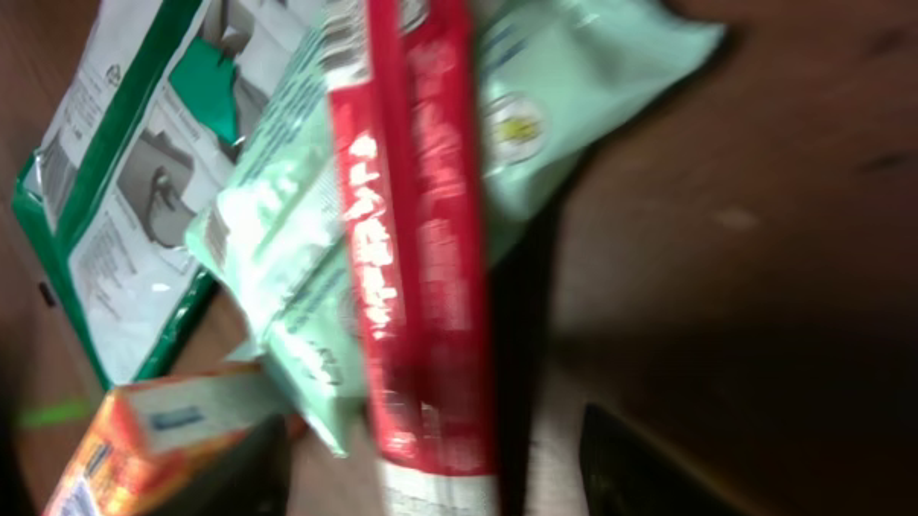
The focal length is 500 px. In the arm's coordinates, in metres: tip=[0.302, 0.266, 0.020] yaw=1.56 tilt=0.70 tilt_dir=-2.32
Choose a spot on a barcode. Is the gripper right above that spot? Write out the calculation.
Barcode: at (344, 61)
Where the gripper would land: (458, 435)
Offset right in the image ≈ -0.014 m
Offset up in the image ≈ 0.077 m
Image right, in the arm's axes = (cos(yaw), sin(yaw)) = (cos(1.56), sin(1.56)) = (0.011, 1.000)
Image up, in the arm's axes = (-sin(yaw), cos(yaw)) = (-1.000, 0.011)
Move = offset right × image right + offset up × image up = -0.014 × (0.011, 1.000) + 0.077 × (-1.000, 0.011) = (-0.077, -0.013) m
New position = tip + move = (0.302, 0.266) + (-0.077, -0.013) = (0.225, 0.253) m
Length of the move = √((-0.077)² + (-0.013)²) = 0.078 m
Lined up (within 0.02 m)? 0.078 ≥ 0.02, so no
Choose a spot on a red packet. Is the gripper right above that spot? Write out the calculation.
Red packet: at (398, 66)
Where the gripper would land: (458, 435)
Offset right in the image ≈ -0.003 m
Offset up in the image ≈ 0.074 m
Image right, in the arm's axes = (cos(yaw), sin(yaw)) = (cos(1.56), sin(1.56)) = (0.011, 1.000)
Image up, in the arm's axes = (-sin(yaw), cos(yaw)) = (-1.000, 0.011)
Move = offset right × image right + offset up × image up = -0.003 × (0.011, 1.000) + 0.074 × (-1.000, 0.011) = (-0.074, -0.002) m
New position = tip + move = (0.302, 0.266) + (-0.074, -0.002) = (0.228, 0.264) m
Length of the move = √((-0.074)² + (-0.002)²) = 0.074 m
Lined up (within 0.02 m)? 0.074 ≥ 0.02, so no
